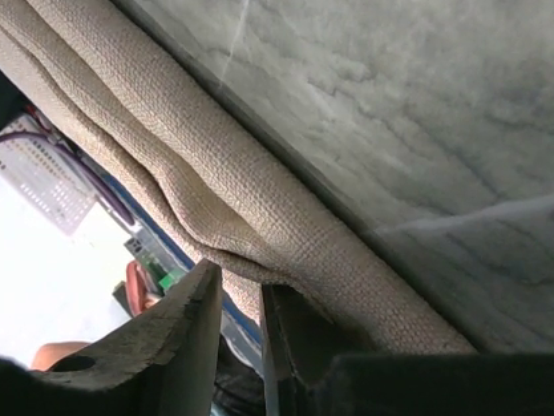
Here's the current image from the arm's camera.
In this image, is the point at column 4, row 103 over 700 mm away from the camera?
no
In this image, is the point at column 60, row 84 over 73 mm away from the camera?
yes
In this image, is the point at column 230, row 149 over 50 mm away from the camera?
yes
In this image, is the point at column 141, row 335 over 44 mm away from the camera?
yes
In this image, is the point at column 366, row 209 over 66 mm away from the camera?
yes
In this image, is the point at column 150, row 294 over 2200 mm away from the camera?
no
